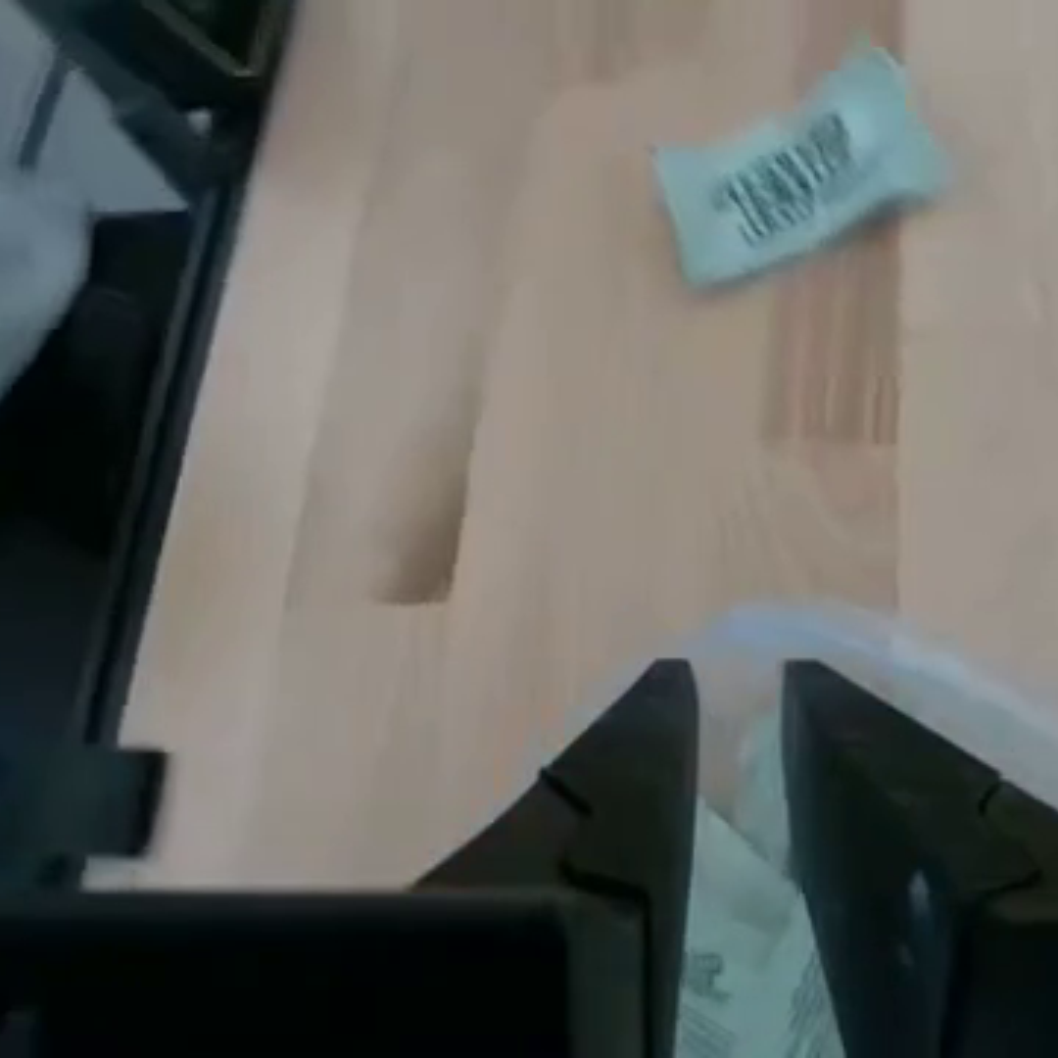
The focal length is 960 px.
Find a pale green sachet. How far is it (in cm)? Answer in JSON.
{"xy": [833, 163], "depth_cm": 20.3}
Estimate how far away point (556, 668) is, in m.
0.195
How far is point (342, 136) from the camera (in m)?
0.271
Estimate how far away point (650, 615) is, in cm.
19.0
